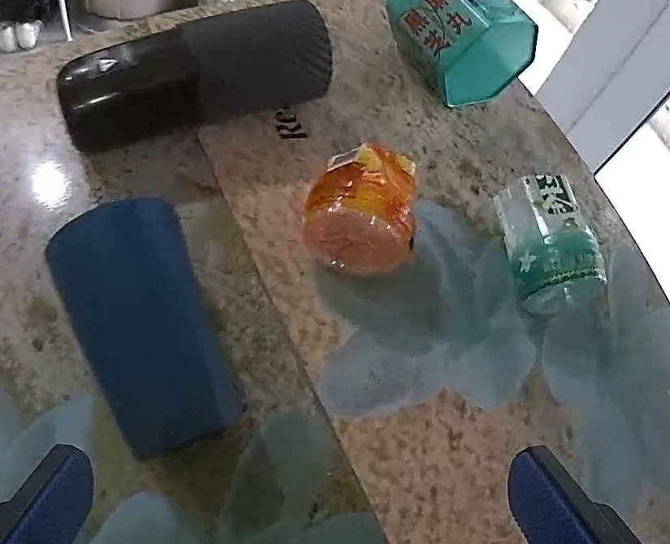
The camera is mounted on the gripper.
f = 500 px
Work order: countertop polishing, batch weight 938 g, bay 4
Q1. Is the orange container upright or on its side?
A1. The orange container is lying on its side.

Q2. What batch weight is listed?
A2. 938 g

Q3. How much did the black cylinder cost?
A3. The photo can't show what the black cylinder cost.

Q4. From the viewpoint of this shot, is the dark blue cup at (140, 329) under 9 centimetres away? (yes/no)
A4. no

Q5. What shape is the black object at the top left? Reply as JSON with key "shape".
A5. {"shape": "cylinder"}

